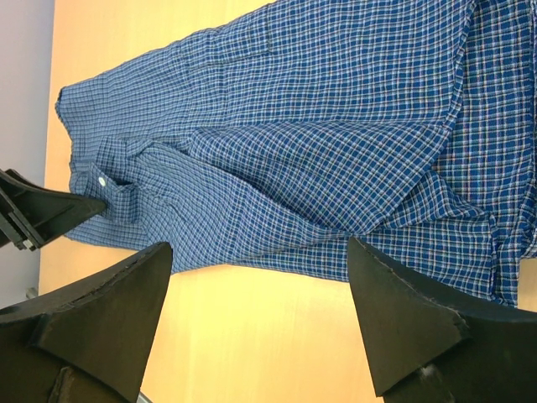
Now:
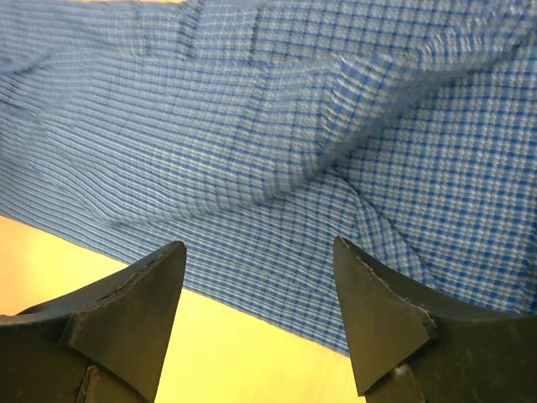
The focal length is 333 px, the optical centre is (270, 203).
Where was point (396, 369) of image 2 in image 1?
on the gripper
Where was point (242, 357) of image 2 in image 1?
[288, 337]
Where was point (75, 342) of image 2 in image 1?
on the gripper
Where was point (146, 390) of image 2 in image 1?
on the gripper
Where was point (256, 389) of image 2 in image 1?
[303, 368]
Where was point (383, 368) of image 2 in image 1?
on the gripper
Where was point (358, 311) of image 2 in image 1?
on the gripper
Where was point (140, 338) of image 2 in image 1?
on the gripper
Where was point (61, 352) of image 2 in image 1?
on the gripper
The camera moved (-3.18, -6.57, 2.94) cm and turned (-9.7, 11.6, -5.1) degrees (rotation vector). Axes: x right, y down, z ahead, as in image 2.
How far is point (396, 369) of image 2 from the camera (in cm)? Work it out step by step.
Same point in image 1: it moves with the camera, so can't triangulate
Depth by eye ≈ 7.6 cm
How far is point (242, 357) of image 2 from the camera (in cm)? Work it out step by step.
Same point in image 1: (288, 337)
Lens distortion: small
Corrected for the turn = (288, 337) rotated by (9.7, -11.6, 5.1) degrees = (212, 274)
Shift in y = 274 − 357 = -83 px
Pixels from centre = 274 − 203 = 71 px
Depth = (focal length × move down − pixels from centre × move ahead) ÷ shift = (333 × (-6.57) − 71 × 2.94) ÷ (-83) = (-2187.81 − 208.74) ÷ (-83) = -2396.55 ÷ (-83) = 28.9 cm
